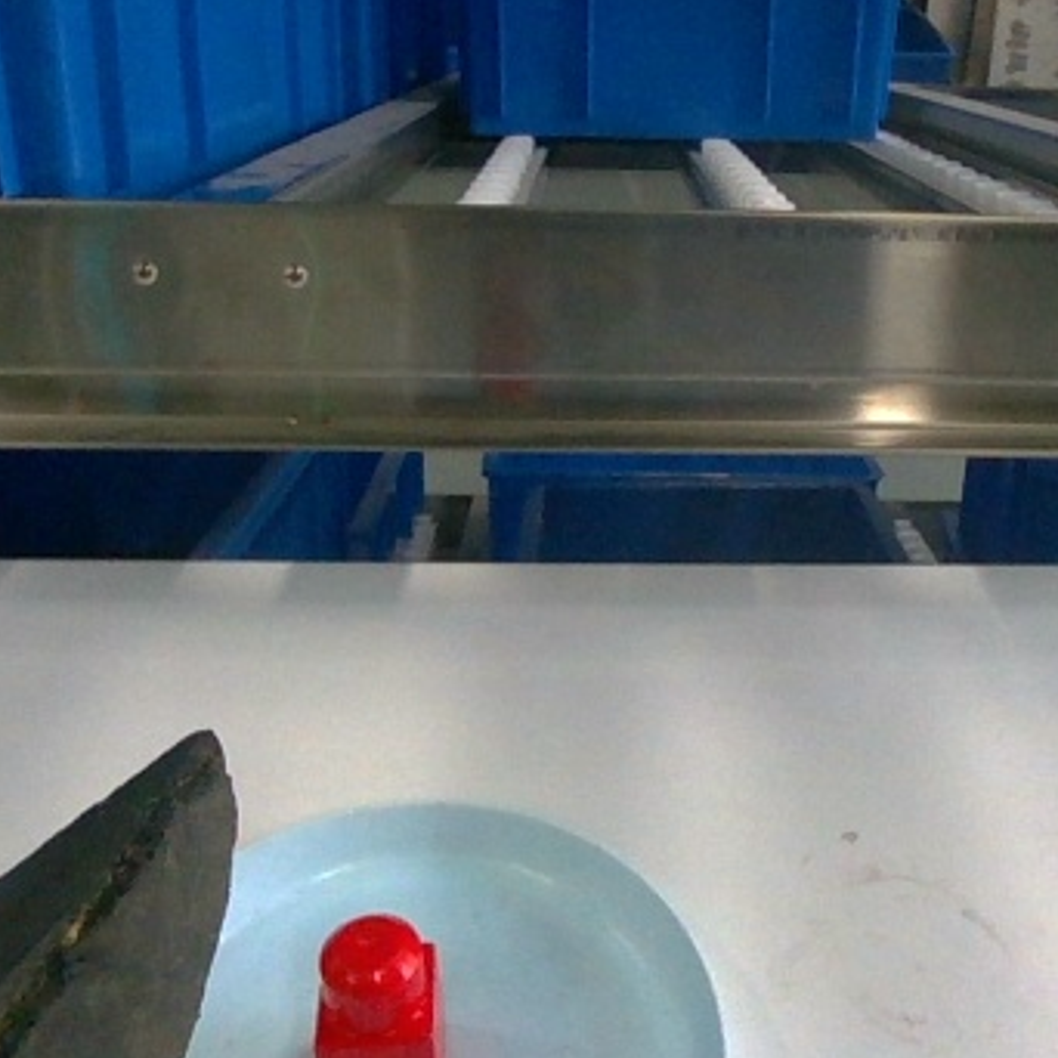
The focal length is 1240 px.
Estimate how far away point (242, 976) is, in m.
0.37
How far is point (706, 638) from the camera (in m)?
0.54
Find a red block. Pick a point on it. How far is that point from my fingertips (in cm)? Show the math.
Where the fingertips would meet: at (753, 783), depth ≈ 10.1 cm
Red block: at (378, 1022), depth ≈ 31.2 cm
Ahead = object depth - fingertip depth = 31.2 - 10.1 = 21.1 cm
Right of the fingertips ≈ -7.6 cm
Down from the fingertips ≈ 10.9 cm
Total distance = √(ahead² + right² + down²) = √(21.1² + (-7.6)² + 10.9²) = 24.9 cm
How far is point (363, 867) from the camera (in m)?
0.41
